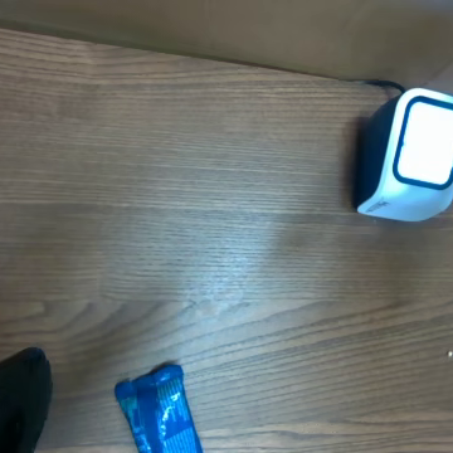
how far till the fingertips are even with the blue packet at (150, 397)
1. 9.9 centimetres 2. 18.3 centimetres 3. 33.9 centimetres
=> 2
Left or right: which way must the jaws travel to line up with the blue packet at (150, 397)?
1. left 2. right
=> 1
